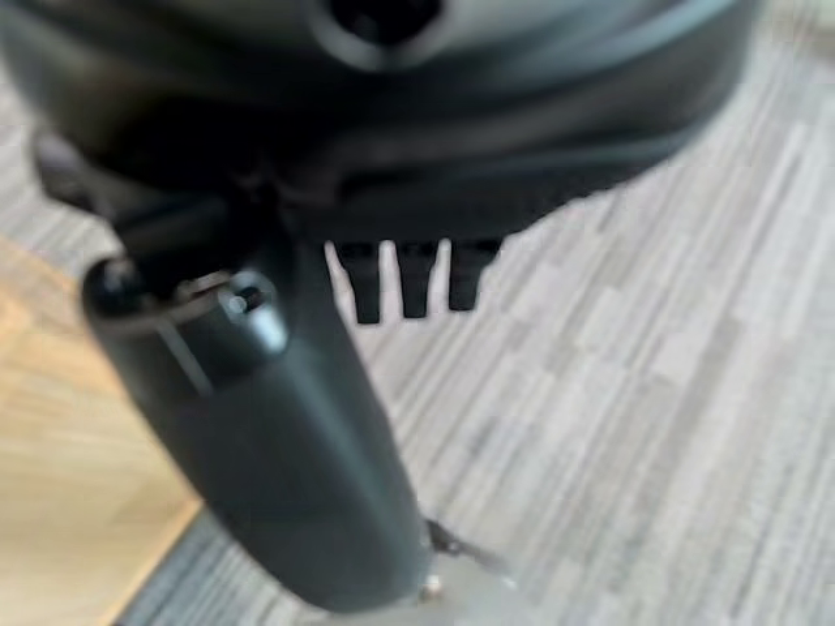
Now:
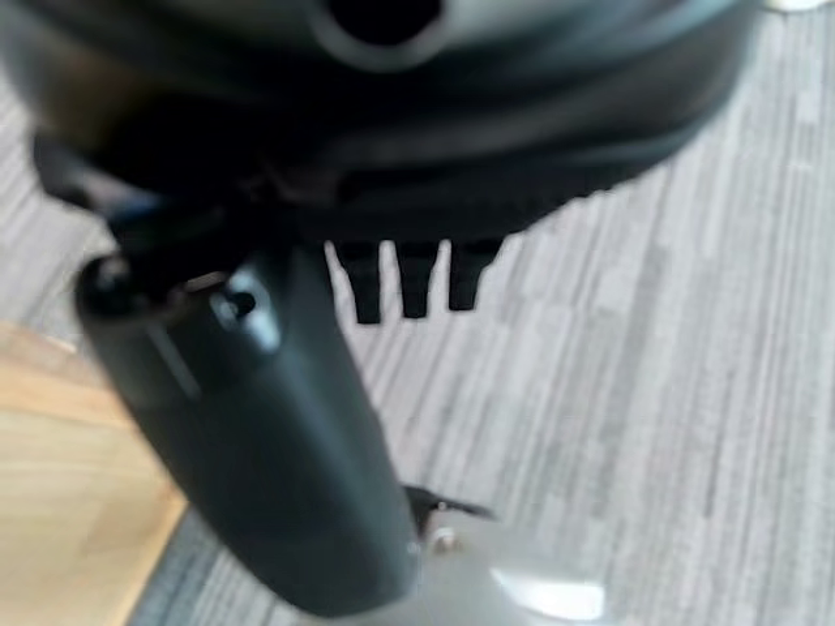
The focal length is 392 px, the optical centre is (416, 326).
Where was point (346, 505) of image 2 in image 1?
on the gripper
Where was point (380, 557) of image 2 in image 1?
on the gripper
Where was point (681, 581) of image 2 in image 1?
out of view
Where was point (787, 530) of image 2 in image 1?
out of view
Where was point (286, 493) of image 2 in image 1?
on the gripper
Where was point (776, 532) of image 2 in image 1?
out of view
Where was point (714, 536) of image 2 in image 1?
out of view
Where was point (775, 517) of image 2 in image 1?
out of view
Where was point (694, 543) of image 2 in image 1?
out of view
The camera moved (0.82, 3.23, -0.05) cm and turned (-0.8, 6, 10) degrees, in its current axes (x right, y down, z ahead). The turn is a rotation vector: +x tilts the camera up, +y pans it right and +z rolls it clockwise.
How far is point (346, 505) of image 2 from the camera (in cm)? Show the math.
Same point in image 1: it moves with the camera, so can't triangulate
Depth ≈ 6.4 cm
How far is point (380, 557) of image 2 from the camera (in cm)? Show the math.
Same point in image 1: it moves with the camera, so can't triangulate
Depth ≈ 7.3 cm
